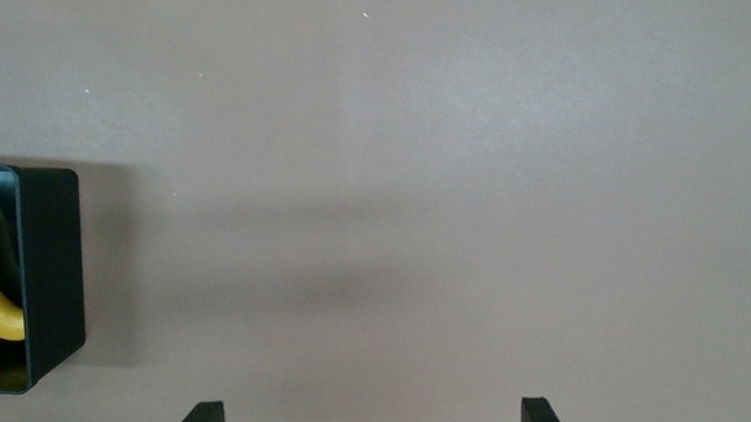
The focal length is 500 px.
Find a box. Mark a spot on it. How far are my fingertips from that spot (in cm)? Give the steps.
Where the fingertips would meet: pixel (374, 408), depth ≈ 16.4 cm
Box: pixel (55, 277), depth ≈ 55.5 cm
Ahead = object depth − fingertip depth = 55.5 − 16.4 = 39.1 cm
Right of the fingertips ≈ -38.3 cm
Down from the fingertips ≈ -0.2 cm
Distance = √(ahead² + right² + down²) = √(39.1² + (-38.3)² + (-0.2)²) = 54.7 cm
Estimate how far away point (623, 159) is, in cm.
56.7
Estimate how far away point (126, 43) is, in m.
0.571
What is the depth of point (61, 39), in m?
0.573
